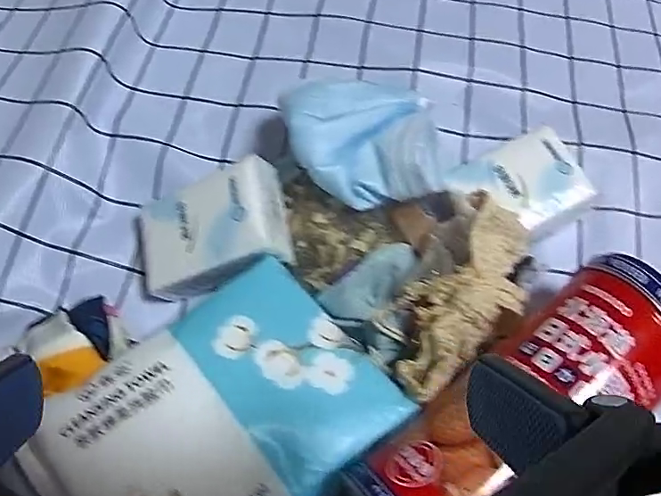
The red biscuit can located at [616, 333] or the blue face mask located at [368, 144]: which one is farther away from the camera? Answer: The blue face mask.
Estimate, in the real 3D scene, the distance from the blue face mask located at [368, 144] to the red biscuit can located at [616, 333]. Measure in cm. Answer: 14.3 centimetres.
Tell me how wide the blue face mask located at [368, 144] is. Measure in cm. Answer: 7.1 centimetres.
